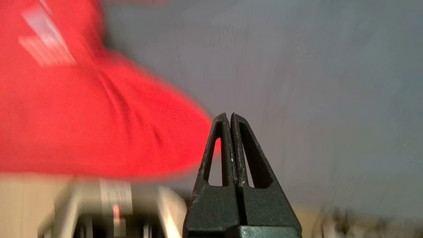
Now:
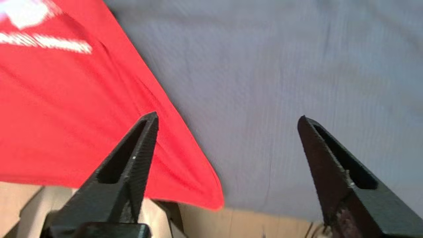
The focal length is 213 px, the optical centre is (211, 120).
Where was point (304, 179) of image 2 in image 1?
[311, 185]
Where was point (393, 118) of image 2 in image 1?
[382, 132]
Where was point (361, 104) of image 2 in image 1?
[354, 122]
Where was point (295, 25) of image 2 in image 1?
[296, 61]
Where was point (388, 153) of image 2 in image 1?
[380, 162]
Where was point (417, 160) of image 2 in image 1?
[406, 167]
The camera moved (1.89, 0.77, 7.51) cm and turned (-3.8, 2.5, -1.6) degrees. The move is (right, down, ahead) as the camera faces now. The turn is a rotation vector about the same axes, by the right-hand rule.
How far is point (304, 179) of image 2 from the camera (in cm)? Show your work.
In image 1: (311, 185)
Lens distortion: small
Corrected for the turn = (311, 185) rotated by (3.8, -2.5, 1.6) degrees = (297, 171)
Shift in y = 171 - 179 = -8 px, too small to triangulate
Depth by eye ~ 30.0 cm
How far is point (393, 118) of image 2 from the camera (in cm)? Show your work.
In image 1: (382, 132)
Lens distortion: small
Corrected for the turn = (382, 132) rotated by (3.8, -2.5, 1.6) degrees = (367, 122)
Shift in x = 367 - 393 = -26 px
Pixels from centre = 367 - 211 = 156 px
Depth = (focal length * move right - pixels from centre * move ahead) / shift = (213 * 1.89 - 156 * 7.51) / (-26) = (402.57 - 1171.56) / (-26) = -768.99 / (-26) = 29.6 cm
